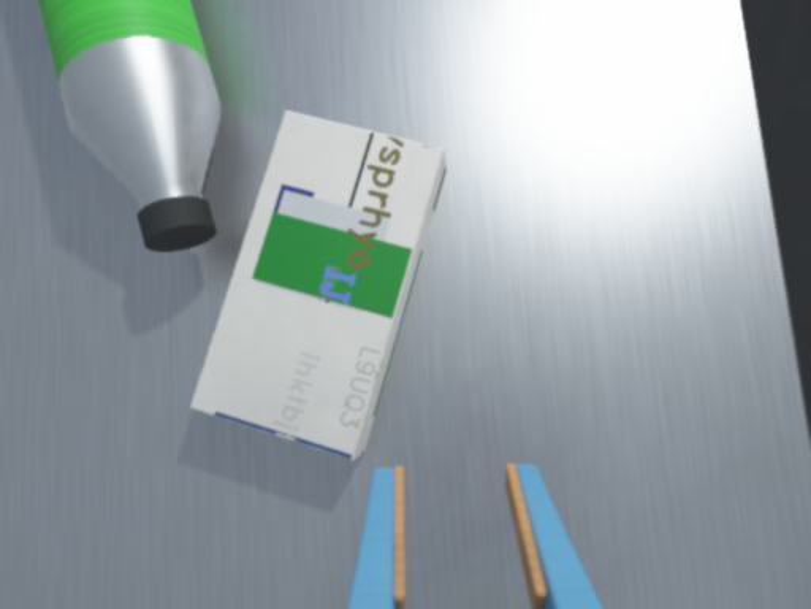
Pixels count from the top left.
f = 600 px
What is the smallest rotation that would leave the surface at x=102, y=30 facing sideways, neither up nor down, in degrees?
About 83°
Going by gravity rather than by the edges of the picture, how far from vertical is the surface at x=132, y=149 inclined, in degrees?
About 62°
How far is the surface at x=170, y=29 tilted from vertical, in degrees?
About 34°
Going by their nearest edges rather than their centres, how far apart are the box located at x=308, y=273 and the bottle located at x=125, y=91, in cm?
About 1.3 centimeters
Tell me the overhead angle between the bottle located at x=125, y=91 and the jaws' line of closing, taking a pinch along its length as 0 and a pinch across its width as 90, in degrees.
About 73°
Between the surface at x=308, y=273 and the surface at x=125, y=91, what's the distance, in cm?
About 10.1 centimeters
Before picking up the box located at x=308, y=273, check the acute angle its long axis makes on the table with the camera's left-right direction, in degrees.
About 74°
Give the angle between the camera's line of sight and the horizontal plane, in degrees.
About 81°
